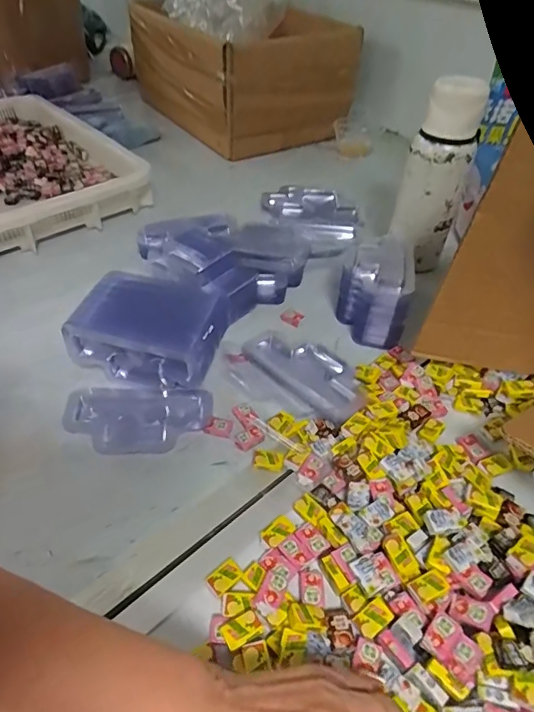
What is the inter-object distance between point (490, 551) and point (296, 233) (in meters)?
0.433

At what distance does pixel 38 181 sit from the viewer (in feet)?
2.419

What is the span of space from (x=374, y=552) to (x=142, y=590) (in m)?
0.177

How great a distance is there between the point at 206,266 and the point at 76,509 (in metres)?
0.302

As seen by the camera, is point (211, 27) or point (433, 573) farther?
point (211, 27)

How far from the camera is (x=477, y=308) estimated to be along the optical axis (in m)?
0.435

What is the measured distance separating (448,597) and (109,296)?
0.401 m

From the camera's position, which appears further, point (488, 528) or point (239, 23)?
point (239, 23)

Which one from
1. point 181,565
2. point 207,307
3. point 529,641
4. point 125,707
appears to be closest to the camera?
point 125,707

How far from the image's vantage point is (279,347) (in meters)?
0.545

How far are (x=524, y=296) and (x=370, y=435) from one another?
0.582 ft

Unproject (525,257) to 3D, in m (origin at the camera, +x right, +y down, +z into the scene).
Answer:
(0.209, -0.079, 0.403)

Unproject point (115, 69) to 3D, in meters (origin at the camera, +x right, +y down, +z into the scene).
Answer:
(-0.405, -0.759, 1.300)

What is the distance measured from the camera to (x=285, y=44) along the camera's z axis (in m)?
0.819

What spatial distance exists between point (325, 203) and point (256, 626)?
62.2 cm

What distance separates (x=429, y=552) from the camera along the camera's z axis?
1.164 ft

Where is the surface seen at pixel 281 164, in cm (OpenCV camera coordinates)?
(2.8, -37.6, 97.0)

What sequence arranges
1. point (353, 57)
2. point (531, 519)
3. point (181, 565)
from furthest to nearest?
point (353, 57), point (531, 519), point (181, 565)

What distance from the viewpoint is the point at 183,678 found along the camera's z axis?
0.248 metres

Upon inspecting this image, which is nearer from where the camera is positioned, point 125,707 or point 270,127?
point 125,707

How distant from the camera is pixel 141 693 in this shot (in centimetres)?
23.8

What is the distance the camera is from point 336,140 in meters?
0.984

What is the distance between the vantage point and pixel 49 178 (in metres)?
0.762
